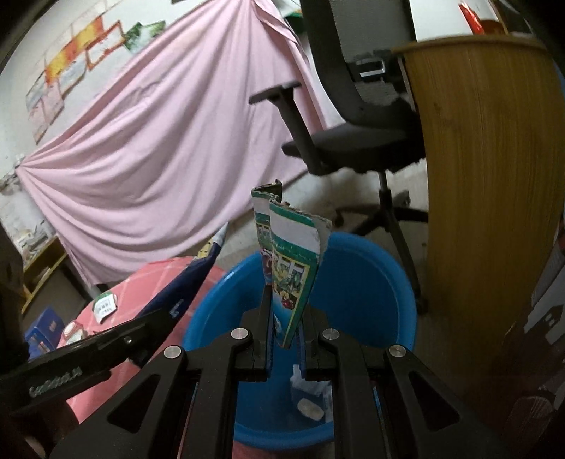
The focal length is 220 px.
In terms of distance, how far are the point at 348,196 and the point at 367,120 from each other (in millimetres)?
823

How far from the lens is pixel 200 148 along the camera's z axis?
2.950 ft

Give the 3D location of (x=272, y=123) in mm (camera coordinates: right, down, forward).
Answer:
(-37, -519, 912)

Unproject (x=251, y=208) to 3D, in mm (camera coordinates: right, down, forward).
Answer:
(-147, -137, 1073)

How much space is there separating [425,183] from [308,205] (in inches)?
28.72

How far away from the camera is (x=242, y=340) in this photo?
2.88 inches

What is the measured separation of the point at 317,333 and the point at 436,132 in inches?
17.94

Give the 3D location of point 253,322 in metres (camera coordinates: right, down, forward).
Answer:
(-0.012, 0.037, 0.087)

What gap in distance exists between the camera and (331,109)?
33.42 inches

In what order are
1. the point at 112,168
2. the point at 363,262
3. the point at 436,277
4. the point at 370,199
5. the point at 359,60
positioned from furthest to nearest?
the point at 370,199 > the point at 112,168 > the point at 436,277 > the point at 359,60 > the point at 363,262

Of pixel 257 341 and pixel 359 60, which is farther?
pixel 359 60

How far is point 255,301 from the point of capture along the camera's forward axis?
0.317 m

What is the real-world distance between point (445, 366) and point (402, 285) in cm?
57.3

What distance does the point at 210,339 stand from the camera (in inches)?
9.77

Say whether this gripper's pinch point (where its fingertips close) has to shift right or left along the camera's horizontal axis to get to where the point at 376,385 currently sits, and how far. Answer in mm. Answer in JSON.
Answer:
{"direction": "right", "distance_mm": 35}

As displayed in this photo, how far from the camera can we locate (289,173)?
3.408ft

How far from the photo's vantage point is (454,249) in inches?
16.07

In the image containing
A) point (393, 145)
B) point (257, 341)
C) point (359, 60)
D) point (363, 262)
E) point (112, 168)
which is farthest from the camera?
point (112, 168)

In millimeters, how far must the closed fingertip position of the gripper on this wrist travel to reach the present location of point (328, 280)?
192

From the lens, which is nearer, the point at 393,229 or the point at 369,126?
the point at 369,126

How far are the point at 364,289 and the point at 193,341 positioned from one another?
22.1cm

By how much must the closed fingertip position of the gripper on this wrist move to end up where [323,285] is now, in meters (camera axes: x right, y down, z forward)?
(0.063, 0.039, 0.188)

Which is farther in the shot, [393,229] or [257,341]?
[393,229]

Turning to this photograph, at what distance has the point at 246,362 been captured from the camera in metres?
0.067

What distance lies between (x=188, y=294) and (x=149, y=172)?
988mm

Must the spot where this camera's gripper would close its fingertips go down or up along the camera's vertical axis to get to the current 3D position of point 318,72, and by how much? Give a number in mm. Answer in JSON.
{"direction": "up", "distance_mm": 371}

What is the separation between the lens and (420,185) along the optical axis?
106.4 cm
